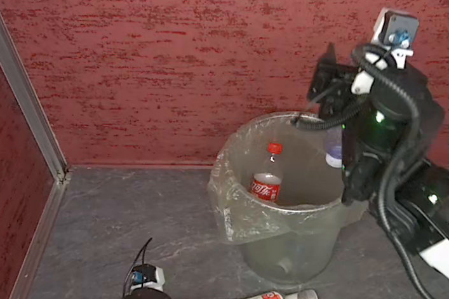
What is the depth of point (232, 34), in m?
0.96
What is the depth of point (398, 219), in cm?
44.5
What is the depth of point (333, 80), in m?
0.52
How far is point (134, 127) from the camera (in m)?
1.17
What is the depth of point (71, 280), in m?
1.02
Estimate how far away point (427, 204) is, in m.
0.45
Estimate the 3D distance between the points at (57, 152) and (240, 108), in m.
0.51
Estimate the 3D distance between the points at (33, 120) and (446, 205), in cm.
102.5
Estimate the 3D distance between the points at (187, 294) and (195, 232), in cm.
16.4
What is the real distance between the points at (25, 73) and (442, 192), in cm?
97.6
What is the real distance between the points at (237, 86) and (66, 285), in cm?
59.3
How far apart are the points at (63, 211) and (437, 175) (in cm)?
96.1
